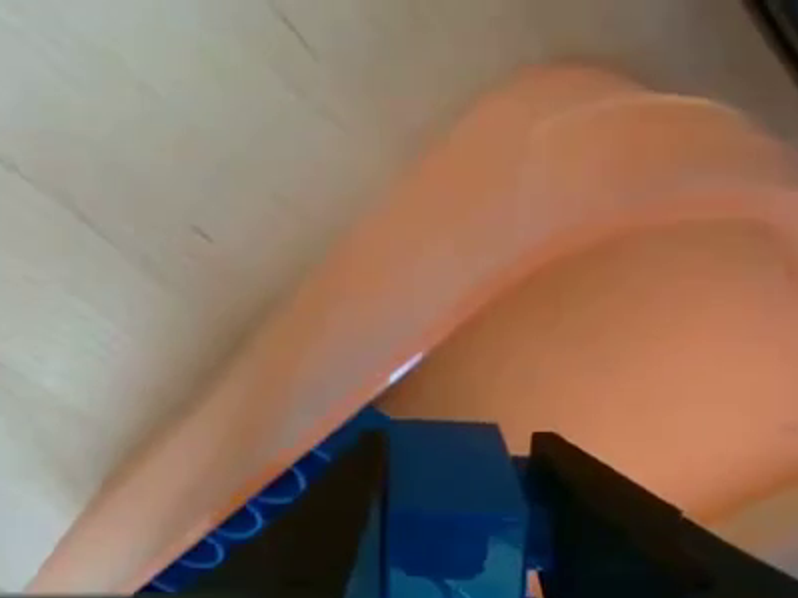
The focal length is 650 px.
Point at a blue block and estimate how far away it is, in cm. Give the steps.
Pixel: (455, 491)
Edge pixels: (387, 564), (525, 568)
Span in the image = sqrt((525 - 387)**2 + (568 - 564)**2) = 138 px
Physical span ~ 1.8 cm
Distance = focal length * physical span / span in the image = 650 * 1.8 / 138 = 8.5 cm
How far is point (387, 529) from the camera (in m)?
0.085
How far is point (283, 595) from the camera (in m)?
0.058
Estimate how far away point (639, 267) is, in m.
0.123
